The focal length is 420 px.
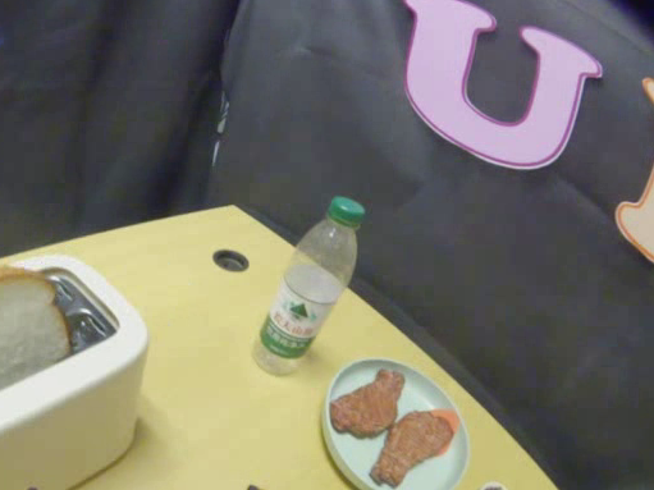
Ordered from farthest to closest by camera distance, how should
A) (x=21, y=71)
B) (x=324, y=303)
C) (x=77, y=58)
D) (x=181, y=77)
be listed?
(x=181, y=77) → (x=77, y=58) → (x=21, y=71) → (x=324, y=303)

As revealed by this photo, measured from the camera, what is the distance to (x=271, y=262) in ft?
2.138

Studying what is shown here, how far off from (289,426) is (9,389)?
0.997 ft

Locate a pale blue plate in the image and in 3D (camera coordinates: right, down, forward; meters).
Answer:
(430, 482), at (0.141, 0.274, 0.385)

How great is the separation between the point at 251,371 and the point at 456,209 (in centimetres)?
39.3

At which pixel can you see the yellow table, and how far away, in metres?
[200,445], 0.325 metres

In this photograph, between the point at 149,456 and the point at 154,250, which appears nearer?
the point at 149,456

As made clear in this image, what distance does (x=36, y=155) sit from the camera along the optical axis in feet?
1.839

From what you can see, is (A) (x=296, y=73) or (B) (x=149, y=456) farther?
(A) (x=296, y=73)

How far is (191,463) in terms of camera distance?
0.304 m

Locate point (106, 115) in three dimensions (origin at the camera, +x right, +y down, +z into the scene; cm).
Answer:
(-34.5, -27.5, 62.6)

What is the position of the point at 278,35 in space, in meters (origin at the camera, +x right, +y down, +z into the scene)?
(-0.038, -0.434, 0.670)

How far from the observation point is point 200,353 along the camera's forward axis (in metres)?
0.428

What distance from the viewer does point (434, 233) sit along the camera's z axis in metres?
0.631

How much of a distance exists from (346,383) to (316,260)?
17.9 centimetres

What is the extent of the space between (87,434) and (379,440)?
31.8 cm

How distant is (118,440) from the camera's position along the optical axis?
24.4cm

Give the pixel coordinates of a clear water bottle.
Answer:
(307, 291)

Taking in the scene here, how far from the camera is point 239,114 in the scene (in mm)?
762

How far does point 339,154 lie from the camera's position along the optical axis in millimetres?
686
